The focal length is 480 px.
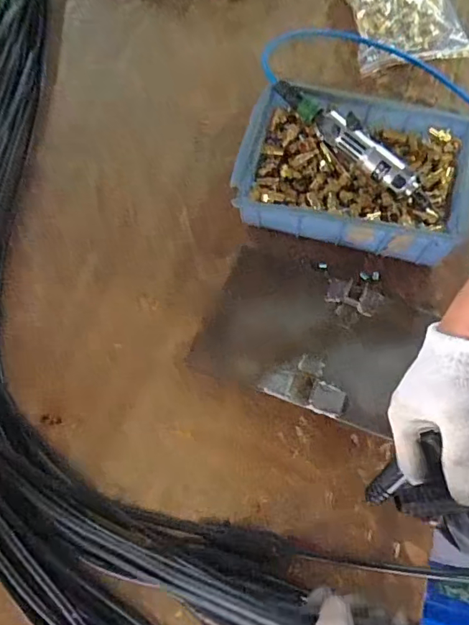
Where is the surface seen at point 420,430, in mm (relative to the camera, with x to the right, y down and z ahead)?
(157, 100, 404)

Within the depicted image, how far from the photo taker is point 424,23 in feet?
2.60

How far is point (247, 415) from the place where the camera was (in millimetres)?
584

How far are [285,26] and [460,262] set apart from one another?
0.53 metres

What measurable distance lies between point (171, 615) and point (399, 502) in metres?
0.27

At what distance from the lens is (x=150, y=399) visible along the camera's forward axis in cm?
58.3

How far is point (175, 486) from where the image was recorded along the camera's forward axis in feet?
1.80

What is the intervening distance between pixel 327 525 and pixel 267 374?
7.01 inches

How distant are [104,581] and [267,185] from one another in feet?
1.69

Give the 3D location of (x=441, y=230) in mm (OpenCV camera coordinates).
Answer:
(266, -105, 612)

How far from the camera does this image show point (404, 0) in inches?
30.85

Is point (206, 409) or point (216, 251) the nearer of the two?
point (206, 409)

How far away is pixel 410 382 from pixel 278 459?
0.695 ft

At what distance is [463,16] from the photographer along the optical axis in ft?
2.80

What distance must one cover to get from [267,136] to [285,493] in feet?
1.57

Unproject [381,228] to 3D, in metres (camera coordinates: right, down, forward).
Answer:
(0.184, -0.105, 0.598)

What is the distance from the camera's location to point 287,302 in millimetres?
615

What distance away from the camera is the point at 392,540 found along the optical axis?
0.52 metres

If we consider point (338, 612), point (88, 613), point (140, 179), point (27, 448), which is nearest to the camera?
point (338, 612)

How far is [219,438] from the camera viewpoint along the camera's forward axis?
0.57 metres

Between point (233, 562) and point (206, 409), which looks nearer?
point (233, 562)

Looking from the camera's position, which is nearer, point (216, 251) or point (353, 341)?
point (353, 341)

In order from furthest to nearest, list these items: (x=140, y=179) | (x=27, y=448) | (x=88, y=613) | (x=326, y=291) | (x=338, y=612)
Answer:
(x=140, y=179), (x=326, y=291), (x=27, y=448), (x=88, y=613), (x=338, y=612)
